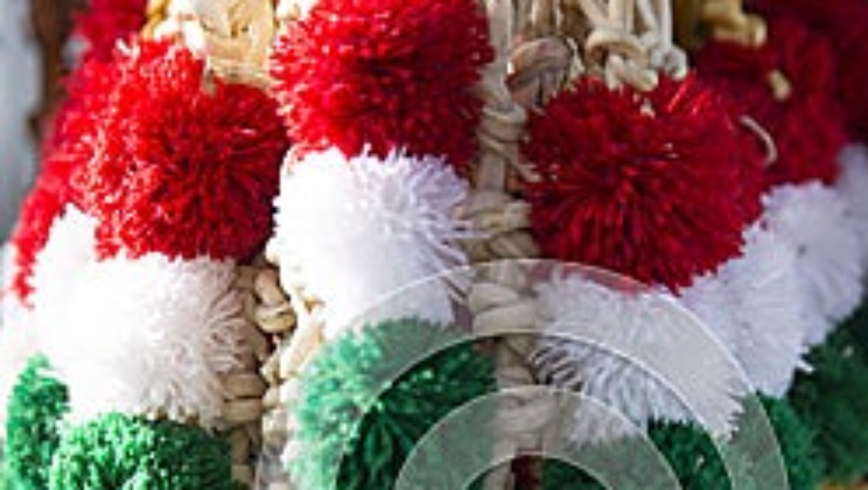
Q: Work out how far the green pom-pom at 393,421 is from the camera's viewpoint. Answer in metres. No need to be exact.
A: 0.68 metres
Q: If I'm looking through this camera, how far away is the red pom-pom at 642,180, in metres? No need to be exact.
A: 0.69 metres
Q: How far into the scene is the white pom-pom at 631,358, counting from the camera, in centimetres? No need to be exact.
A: 70 centimetres
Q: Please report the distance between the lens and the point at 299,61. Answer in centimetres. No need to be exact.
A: 70 centimetres
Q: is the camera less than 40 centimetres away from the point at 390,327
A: no
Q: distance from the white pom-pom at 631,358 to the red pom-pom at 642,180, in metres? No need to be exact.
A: 0.04 metres
